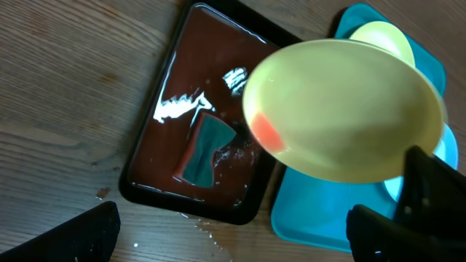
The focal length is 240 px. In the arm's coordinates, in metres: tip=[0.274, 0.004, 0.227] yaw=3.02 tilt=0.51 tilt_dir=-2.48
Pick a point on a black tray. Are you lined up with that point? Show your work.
Black tray: at (145, 138)
Where the gripper would land: (168, 138)
Error right in the picture ≈ -0.027 m
Error up in the picture ≈ 0.001 m
Picture right, in the arm's axes = (cos(yaw), sin(yaw)) = (cos(3.02), sin(3.02)) = (-0.993, 0.121)
Picture up, in the arm's axes = (-sin(yaw), cos(yaw)) = (-0.121, -0.993)
Move = error right × picture right + error up × picture up = -0.027 × (-0.993, 0.121) + 0.001 × (-0.121, -0.993) = (0.027, -0.004) m
Target = tip + move = (0.274, 0.004) + (0.027, -0.004) = (0.301, 0.000) m
Distance to move = √(0.027² + (-0.004)²) = 0.027 m
Lined up (within 0.02 m)? 0.027 ≥ 0.02, so no
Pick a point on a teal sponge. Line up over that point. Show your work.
Teal sponge: at (205, 148)
Where the gripper would land: (168, 138)
Error right in the picture ≈ 0.050 m
Error up in the picture ≈ -0.017 m
Picture right, in the arm's axes = (cos(yaw), sin(yaw)) = (cos(3.02), sin(3.02)) = (-0.993, 0.121)
Picture up, in the arm's axes = (-sin(yaw), cos(yaw)) = (-0.121, -0.993)
Move = error right × picture right + error up × picture up = 0.050 × (-0.993, 0.121) + (-0.017) × (-0.121, -0.993) = (-0.048, 0.023) m
Target = tip + move = (0.274, 0.004) + (-0.048, 0.023) = (0.226, 0.027) m
Distance to move = √((-0.048)² + 0.023²) = 0.053 m
Already lined up (within 0.02 m)? 0.053 ≥ 0.02, so no
